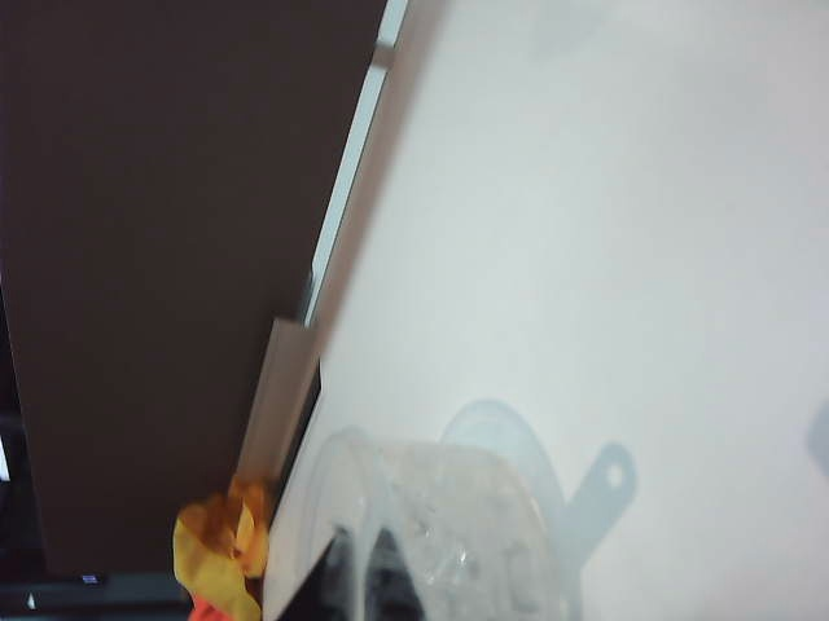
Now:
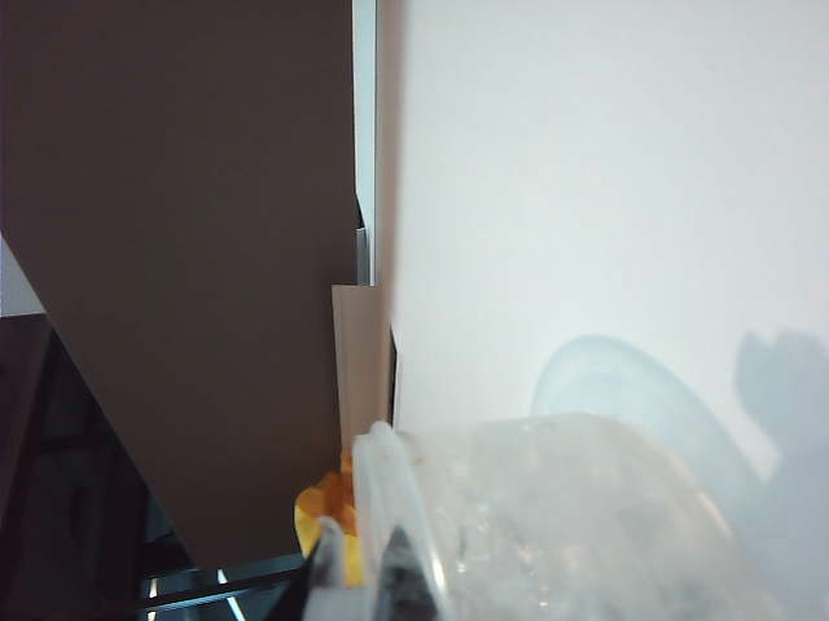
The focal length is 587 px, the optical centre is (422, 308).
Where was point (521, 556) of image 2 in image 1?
[434, 511]
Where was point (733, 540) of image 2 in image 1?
[548, 523]
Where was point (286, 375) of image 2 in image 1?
[205, 391]
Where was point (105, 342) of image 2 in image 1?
[45, 326]
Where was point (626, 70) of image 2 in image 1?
[540, 252]
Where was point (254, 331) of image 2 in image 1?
[188, 345]
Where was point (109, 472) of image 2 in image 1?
out of view
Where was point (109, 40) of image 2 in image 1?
[148, 83]
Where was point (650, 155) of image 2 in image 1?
[544, 303]
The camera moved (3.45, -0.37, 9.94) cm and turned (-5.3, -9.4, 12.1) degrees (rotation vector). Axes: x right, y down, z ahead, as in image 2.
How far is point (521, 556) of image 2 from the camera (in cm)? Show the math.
Match in image 1: (434, 511)
Lens distortion: small
Corrected for the turn = (434, 511) rotated by (5.3, 9.4, -12.1) degrees = (566, 439)
Shift in y = 439 - 556 = -117 px
Pixels from centre = 439 - 308 = 131 px
Depth = (focal length * move down - pixels from centre * move ahead) / shift = (587 * (-0.37) - 131 * 9.94) / (-117) = (-217.19 - 1302.14) / (-117) = -1519.33 / (-117) = 13.0 cm
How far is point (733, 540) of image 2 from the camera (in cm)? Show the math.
Match in image 1: (548, 523)
Lens distortion: small
Corrected for the turn = (548, 523) rotated by (5.3, 9.4, -12.1) degrees = (687, 432)
Shift in y = 432 - 540 = -108 px
Pixels from centre = 432 - 308 = 124 px
Depth = (focal length * move down - pixels from centre * move ahead) / shift = (587 * (-0.37) - 124 * 9.94) / (-108) = (-217.19 - 1232.56) / (-108) = -1449.75 / (-108) = 13.4 cm
